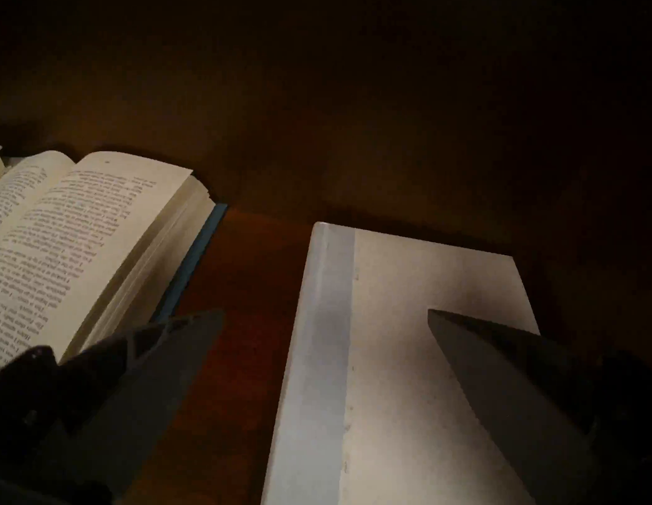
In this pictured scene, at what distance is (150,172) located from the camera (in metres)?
0.254

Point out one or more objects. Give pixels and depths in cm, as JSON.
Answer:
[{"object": "pale spine strip", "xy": [321, 358], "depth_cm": 19.8}]

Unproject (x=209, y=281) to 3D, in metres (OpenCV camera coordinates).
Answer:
(-0.095, 0.024, 0.245)

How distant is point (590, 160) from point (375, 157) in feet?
0.563

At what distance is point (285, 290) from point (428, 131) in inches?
6.59

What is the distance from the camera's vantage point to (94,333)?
170mm

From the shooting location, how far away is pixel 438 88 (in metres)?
0.193

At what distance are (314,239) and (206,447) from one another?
0.566 ft

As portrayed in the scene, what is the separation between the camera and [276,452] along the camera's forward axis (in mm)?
160

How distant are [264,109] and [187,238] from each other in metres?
0.127

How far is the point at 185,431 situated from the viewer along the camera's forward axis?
175 millimetres

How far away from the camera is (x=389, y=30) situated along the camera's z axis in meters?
0.171

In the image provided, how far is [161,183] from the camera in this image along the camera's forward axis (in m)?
0.249

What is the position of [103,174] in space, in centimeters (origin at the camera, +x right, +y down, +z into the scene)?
(-19.5, -6.7, 24.2)

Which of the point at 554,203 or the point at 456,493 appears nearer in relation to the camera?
the point at 456,493

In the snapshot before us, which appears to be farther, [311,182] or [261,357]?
[311,182]

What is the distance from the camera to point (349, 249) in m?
0.262

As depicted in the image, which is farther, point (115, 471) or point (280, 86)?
point (280, 86)
